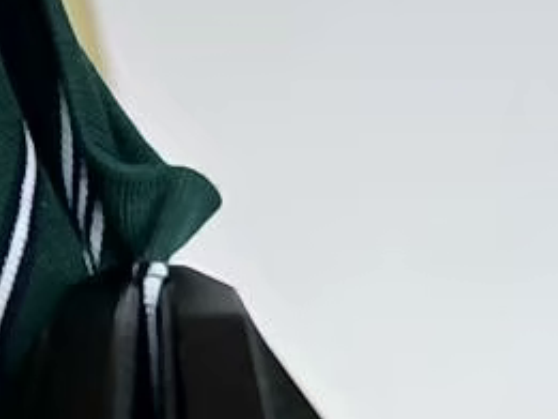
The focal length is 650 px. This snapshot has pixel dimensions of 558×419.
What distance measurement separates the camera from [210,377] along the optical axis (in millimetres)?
68

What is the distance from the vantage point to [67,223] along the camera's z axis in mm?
95

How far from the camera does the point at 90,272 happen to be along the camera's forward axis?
92mm

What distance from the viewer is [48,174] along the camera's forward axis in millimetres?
95

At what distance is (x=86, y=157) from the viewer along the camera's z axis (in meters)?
0.095

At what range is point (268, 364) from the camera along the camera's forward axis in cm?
7.2
